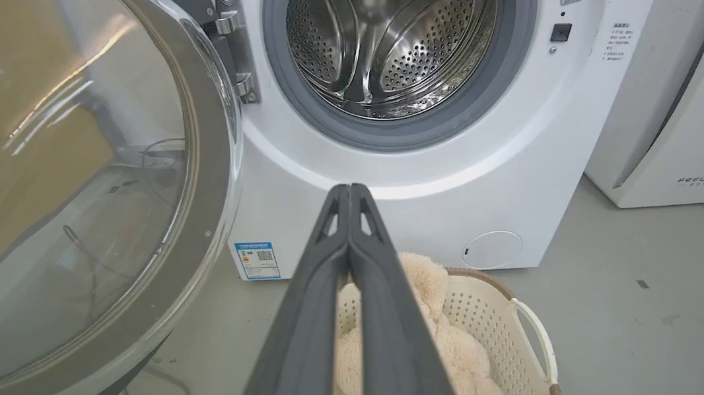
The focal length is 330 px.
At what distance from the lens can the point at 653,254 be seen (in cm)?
69.1

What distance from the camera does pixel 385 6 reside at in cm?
67.1

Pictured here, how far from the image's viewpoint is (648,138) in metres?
0.685

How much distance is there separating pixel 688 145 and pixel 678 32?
0.807 feet

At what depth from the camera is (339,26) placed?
0.696 meters

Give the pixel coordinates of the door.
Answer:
[69,176]

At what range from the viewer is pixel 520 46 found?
39.3 centimetres

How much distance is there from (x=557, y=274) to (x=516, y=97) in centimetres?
43.0

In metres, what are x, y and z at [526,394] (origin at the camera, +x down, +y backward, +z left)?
(0.245, -0.403, -0.216)

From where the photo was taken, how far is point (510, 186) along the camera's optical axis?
517 millimetres

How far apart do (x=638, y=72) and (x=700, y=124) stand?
164mm

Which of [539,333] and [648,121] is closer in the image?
[539,333]

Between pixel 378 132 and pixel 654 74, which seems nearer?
pixel 378 132

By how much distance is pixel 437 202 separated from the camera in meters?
0.537

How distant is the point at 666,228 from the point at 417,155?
2.353 ft

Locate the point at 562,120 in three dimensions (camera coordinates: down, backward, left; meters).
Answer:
(-0.109, -0.439, -0.298)

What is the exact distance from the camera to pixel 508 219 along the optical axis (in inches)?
22.20
